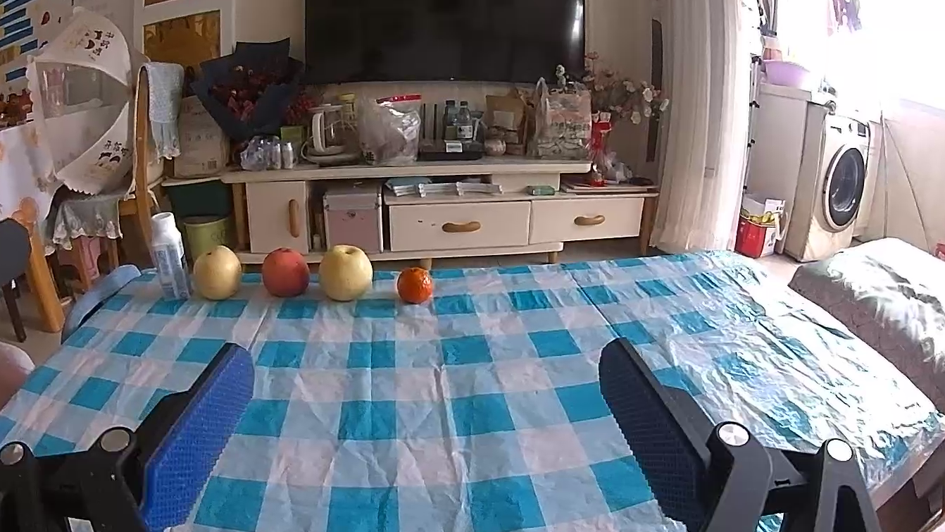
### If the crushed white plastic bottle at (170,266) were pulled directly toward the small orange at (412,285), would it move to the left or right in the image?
Right

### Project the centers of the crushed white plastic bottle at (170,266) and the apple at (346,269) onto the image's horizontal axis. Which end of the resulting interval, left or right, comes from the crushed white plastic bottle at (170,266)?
Left

